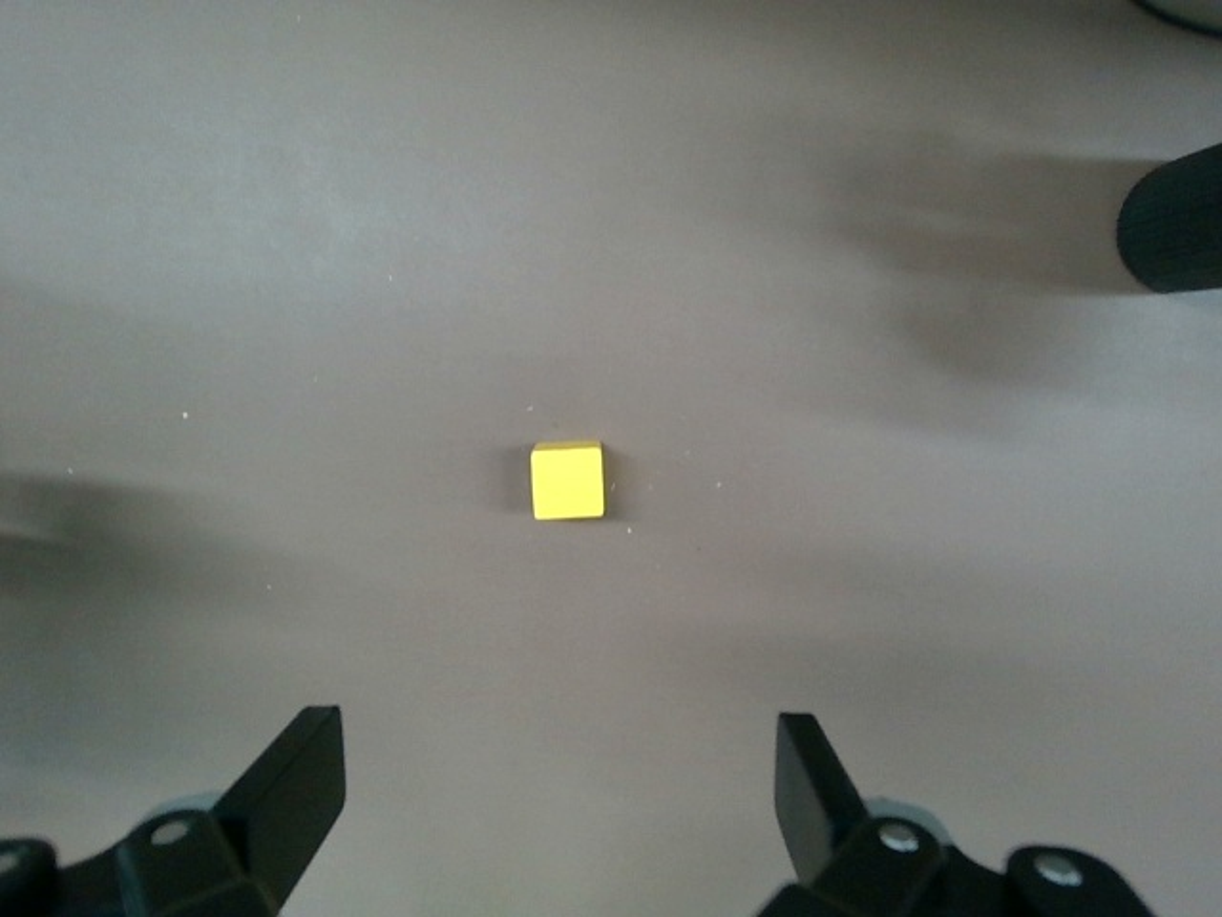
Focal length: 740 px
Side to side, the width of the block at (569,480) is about 5.2 centimetres.
